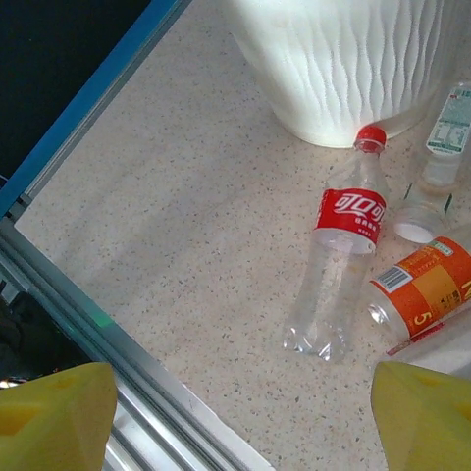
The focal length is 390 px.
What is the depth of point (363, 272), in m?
0.368
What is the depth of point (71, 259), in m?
0.532
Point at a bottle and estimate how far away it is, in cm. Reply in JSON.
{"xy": [343, 240], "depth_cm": 35.3}
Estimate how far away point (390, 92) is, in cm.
36.0
